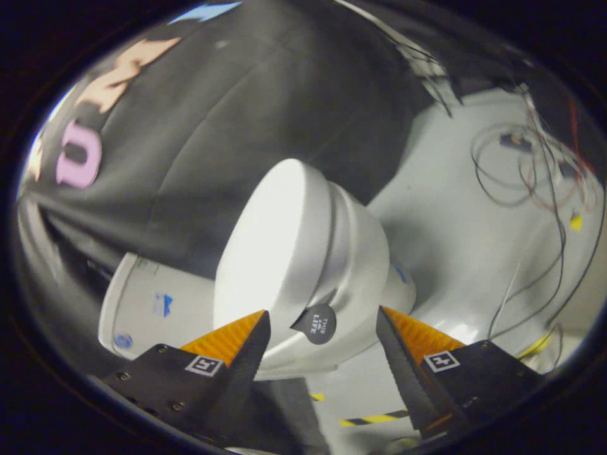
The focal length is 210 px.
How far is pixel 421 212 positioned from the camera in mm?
589

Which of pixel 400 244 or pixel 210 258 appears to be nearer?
pixel 400 244

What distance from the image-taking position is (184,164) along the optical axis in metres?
0.572

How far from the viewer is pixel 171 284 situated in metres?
0.459

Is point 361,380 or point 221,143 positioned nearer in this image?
point 361,380

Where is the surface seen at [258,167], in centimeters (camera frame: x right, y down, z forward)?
(-14.8, -22.5, 64.0)

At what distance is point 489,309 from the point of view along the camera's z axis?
272mm

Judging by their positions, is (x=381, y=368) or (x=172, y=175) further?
(x=172, y=175)

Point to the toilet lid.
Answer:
(268, 253)

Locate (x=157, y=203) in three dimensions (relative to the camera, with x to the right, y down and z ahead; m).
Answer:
(-0.538, -0.107, 0.621)

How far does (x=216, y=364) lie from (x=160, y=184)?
0.733m

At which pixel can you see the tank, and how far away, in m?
(157, 303), 0.377 m

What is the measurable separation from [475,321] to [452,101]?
1.095m

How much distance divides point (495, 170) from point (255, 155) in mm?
754

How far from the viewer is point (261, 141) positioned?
1.926ft

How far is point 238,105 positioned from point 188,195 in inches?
14.93

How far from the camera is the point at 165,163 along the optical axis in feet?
1.791

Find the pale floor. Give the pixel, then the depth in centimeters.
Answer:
(464,240), 42.1 centimeters

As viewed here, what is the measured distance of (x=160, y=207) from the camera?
63.3 cm

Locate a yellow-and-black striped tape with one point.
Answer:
(372, 419)

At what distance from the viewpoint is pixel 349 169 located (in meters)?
0.712
